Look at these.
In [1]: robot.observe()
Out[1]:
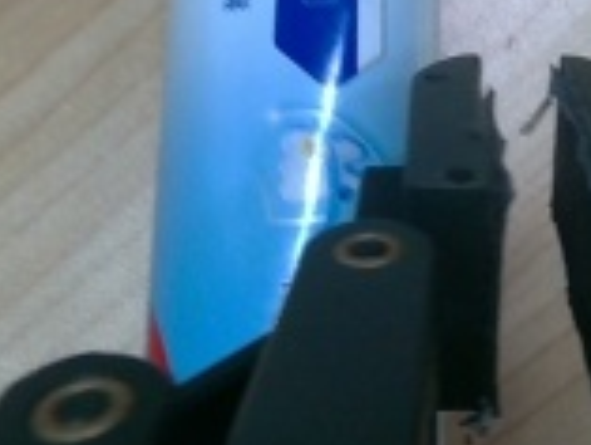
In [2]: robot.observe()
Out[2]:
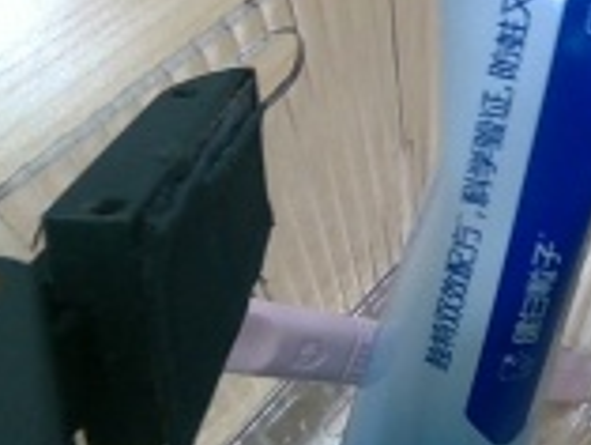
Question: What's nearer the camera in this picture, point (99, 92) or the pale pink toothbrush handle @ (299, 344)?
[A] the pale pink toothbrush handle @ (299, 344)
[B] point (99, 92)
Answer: [A] the pale pink toothbrush handle @ (299, 344)

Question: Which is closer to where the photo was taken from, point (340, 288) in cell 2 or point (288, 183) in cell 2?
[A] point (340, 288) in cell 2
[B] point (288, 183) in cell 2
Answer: [B] point (288, 183) in cell 2

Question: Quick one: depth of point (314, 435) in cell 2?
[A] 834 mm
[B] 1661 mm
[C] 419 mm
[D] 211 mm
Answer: [D] 211 mm

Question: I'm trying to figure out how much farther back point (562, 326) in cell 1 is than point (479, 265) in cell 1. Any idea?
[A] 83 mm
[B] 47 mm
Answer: [B] 47 mm

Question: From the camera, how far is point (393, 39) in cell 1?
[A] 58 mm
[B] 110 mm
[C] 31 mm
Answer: [B] 110 mm

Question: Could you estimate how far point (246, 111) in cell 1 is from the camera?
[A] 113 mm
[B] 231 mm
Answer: [A] 113 mm

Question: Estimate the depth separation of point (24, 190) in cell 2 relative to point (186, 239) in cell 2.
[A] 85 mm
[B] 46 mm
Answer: [B] 46 mm

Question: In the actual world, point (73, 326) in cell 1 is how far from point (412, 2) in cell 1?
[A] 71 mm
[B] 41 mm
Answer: [A] 71 mm

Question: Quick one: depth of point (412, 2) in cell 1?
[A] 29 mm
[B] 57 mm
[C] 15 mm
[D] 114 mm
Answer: [D] 114 mm

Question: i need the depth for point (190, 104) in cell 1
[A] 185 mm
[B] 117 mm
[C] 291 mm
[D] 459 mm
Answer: [B] 117 mm

